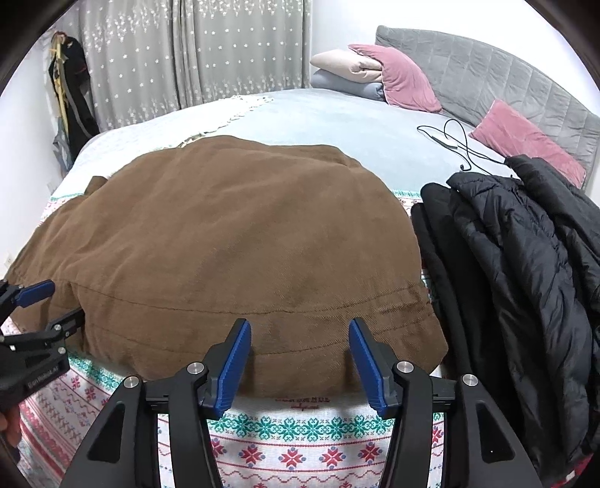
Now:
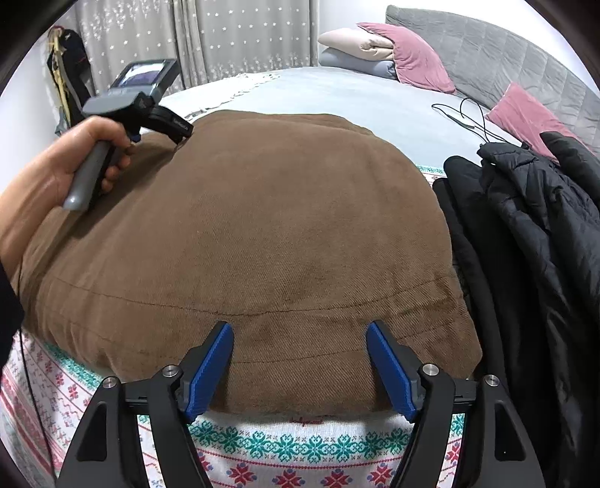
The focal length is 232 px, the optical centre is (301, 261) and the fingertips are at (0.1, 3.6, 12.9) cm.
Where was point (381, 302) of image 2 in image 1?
[365, 303]
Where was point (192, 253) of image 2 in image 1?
[209, 267]
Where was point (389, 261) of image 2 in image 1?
[370, 273]
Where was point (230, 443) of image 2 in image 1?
[241, 428]
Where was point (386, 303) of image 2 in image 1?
[369, 304]
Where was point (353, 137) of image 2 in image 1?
[343, 172]
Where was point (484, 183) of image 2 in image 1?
[452, 208]
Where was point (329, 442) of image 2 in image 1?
[324, 423]
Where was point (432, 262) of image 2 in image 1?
[406, 274]
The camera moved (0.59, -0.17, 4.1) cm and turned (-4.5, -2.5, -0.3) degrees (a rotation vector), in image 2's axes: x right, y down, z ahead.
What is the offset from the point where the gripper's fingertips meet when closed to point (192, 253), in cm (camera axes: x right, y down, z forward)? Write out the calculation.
Match in image 1: (209, 267)
Lens distortion: too large to triangulate
Depth: about 13.7 cm
Right of the camera: about -7.0 cm
Down from the camera: about -0.5 cm
From the fingertips = (right, down, depth) - fingertips = (-7.0, -0.5, 13.7) - (0.1, 3.6, 12.9) = (-7.1, -4.1, 0.8) cm
Between the fingers? no
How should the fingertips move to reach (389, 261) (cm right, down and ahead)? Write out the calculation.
Match in image 1: (370, 273)
Lens distortion: too large to triangulate
Depth: about 13.6 cm
Right of the camera: about 5.4 cm
Down from the camera: about 0.0 cm
From the fingertips = (right, down, depth) - fingertips = (5.4, 0.0, 13.6) - (0.1, 3.6, 12.9) = (5.3, -3.6, 0.7) cm
Between the fingers? no
